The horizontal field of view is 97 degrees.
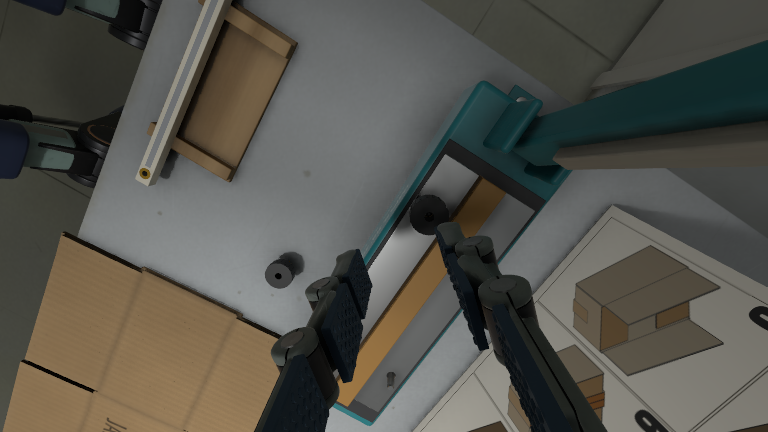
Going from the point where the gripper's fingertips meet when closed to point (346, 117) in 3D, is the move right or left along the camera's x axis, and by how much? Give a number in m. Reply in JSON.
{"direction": "left", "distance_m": 0.043}

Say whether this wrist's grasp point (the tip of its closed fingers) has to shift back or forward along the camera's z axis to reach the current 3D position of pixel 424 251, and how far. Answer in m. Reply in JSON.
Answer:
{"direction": "forward", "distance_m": 0.091}

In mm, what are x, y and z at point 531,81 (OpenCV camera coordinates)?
(124, -113, 285)

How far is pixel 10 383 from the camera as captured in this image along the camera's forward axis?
139.7 centimetres

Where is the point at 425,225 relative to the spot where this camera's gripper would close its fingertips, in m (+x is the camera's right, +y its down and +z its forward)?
(0.019, -0.022, 0.060)

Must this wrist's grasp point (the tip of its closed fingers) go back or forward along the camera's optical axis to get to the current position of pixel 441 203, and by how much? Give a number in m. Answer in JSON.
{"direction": "forward", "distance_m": 0.056}

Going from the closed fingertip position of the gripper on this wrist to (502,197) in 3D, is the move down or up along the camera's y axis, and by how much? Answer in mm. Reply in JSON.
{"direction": "up", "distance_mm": 41}

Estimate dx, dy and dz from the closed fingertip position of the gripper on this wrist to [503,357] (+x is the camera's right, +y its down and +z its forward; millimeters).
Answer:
(26, 14, -66)

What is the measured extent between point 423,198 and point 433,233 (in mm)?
25

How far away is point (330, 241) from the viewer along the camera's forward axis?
33.4 centimetres

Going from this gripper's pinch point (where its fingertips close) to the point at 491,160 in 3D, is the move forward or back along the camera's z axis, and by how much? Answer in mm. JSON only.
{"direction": "forward", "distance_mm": 74}

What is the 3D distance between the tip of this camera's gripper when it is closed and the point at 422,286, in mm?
92

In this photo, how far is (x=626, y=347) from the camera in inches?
10.30

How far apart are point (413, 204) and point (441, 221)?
0.022 m

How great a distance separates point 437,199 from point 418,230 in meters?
0.025

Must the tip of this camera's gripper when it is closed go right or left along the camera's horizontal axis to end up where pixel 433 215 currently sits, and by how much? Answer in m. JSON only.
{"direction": "right", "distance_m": 0.025}

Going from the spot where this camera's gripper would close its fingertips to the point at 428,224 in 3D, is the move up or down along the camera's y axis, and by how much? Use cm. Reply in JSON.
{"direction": "up", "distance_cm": 2.3}

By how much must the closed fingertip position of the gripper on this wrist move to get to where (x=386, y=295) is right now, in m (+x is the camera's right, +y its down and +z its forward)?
(-0.007, 0.035, 0.103)

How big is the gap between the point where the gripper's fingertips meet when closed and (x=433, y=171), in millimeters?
99

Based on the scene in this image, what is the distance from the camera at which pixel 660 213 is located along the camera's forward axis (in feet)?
1.011
